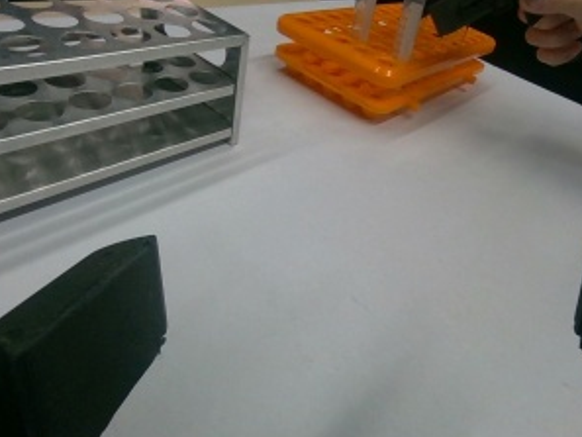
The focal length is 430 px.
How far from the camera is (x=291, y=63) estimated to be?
37.5 centimetres

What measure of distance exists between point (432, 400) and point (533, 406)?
0.050m

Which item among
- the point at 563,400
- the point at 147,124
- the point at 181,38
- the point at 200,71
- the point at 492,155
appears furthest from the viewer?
the point at 492,155

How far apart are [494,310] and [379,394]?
3.54 inches

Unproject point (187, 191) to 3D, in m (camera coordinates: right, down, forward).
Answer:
(-0.058, -0.016, 0.248)

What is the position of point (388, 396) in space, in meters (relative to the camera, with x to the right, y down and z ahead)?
(0.041, 0.075, 0.174)

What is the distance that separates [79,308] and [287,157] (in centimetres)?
23.7

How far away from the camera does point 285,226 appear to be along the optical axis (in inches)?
9.48

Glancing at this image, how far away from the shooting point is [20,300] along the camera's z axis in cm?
17.8

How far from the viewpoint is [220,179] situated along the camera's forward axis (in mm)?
261

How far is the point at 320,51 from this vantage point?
0.347m

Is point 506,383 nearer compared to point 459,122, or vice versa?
point 506,383

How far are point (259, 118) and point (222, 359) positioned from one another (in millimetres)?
201

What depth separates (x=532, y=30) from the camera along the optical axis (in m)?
0.340

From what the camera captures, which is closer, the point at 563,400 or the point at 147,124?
the point at 563,400

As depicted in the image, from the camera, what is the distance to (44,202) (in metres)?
0.222

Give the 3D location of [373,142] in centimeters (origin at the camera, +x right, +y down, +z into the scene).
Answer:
(6.6, -6.0, 33.2)

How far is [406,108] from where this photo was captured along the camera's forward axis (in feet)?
1.275

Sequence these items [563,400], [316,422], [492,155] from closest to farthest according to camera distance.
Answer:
[316,422]
[563,400]
[492,155]

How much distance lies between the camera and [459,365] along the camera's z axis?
0.627 feet

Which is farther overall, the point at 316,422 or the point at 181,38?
the point at 181,38

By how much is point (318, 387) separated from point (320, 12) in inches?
13.66

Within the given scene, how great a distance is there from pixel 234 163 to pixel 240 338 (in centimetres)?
12.8
